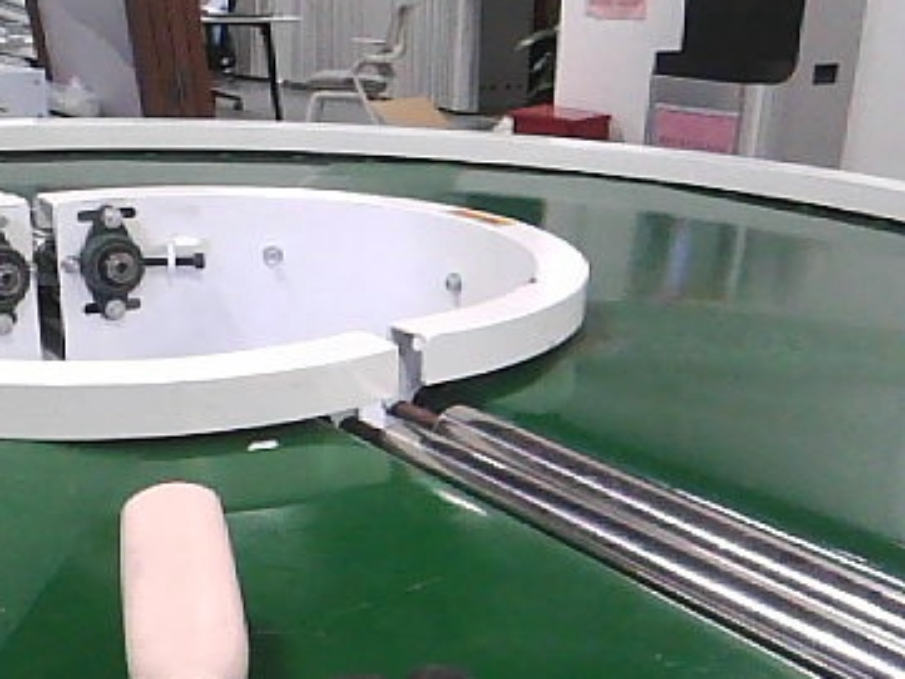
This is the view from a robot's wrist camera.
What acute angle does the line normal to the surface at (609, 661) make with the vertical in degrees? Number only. 0
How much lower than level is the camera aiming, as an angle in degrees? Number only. 17
